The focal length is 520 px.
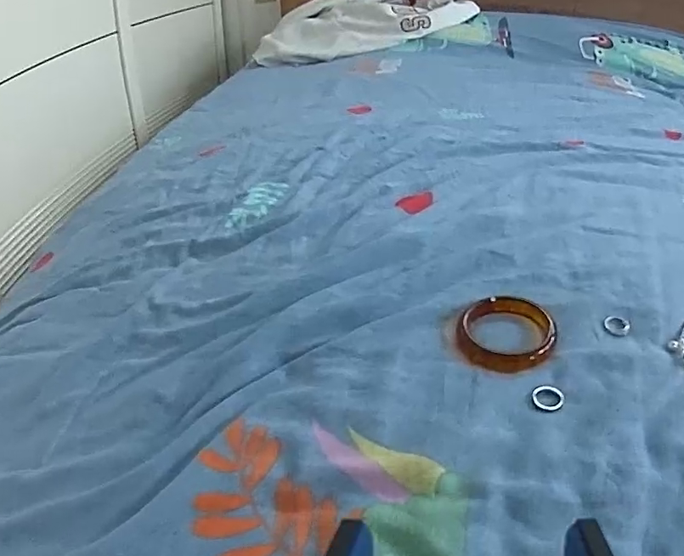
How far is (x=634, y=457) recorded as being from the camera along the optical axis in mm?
273

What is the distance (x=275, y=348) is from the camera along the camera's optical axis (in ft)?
1.284

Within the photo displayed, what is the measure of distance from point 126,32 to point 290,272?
1.234 m

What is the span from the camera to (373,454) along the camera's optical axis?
0.995ft

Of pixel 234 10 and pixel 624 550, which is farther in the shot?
pixel 234 10

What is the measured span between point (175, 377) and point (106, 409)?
6.6 cm

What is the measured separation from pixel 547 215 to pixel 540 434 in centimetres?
28.3

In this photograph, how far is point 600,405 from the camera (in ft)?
1.013

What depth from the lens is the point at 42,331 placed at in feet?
1.647

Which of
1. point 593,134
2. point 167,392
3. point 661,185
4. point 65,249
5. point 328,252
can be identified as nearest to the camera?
point 167,392

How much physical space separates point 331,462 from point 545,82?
97.6 centimetres

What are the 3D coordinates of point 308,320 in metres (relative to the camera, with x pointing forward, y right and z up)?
(0.409, -0.027, -0.032)

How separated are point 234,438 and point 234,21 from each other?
1955 millimetres

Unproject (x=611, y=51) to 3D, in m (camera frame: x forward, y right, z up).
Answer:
(1.190, 0.667, 0.657)

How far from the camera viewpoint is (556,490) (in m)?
0.266

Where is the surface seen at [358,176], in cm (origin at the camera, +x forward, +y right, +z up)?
(62.2, 1.7, 12.2)

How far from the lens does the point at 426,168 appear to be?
62.4 centimetres

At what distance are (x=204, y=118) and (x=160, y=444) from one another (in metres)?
0.800

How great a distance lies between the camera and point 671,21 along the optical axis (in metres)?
1.402

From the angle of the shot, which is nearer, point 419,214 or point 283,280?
point 283,280

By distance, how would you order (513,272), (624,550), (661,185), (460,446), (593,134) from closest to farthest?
(624,550)
(460,446)
(513,272)
(661,185)
(593,134)

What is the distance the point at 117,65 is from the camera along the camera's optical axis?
127.7 centimetres

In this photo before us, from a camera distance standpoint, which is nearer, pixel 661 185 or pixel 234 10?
pixel 661 185
